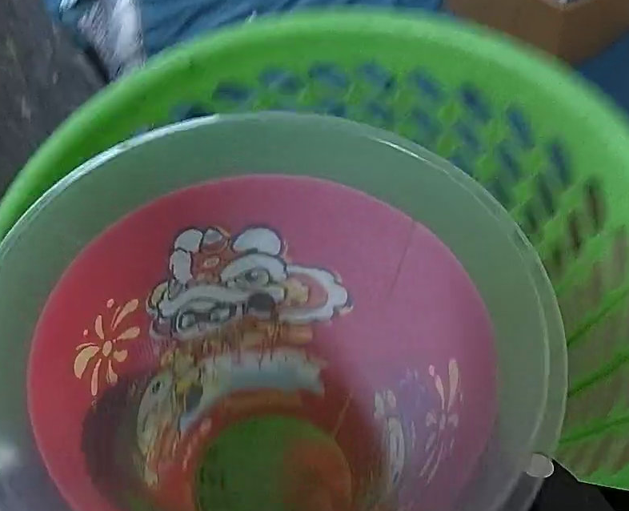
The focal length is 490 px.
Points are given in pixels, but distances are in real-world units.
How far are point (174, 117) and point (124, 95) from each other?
0.03 metres

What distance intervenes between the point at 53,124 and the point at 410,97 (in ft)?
0.93

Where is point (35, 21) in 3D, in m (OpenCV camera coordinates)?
(-0.256, -0.220, 0.369)

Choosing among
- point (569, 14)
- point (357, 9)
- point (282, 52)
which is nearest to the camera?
point (282, 52)

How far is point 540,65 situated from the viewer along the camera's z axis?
0.17 metres

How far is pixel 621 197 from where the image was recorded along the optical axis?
5.97 inches

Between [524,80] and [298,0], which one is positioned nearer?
[524,80]

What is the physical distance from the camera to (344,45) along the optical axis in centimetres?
21.1

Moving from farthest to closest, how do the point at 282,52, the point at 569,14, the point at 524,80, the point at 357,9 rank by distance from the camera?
the point at 357,9, the point at 569,14, the point at 282,52, the point at 524,80

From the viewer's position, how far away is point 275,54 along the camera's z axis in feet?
0.71

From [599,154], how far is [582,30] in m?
0.48

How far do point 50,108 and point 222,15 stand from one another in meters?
0.44

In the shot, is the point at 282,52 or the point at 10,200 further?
the point at 282,52

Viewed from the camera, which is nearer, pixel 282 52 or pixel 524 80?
pixel 524 80

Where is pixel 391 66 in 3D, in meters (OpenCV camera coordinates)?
(0.037, -0.086, 0.213)

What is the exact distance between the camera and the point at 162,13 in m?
0.74

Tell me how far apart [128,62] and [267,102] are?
0.57 meters

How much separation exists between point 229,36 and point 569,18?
0.47 meters

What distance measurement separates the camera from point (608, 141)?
0.15 metres

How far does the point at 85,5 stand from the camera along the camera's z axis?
0.86 m

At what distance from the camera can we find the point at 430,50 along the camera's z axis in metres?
0.20

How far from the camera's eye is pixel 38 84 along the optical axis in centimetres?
33.7

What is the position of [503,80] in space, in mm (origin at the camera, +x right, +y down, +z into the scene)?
(79, -71, 184)
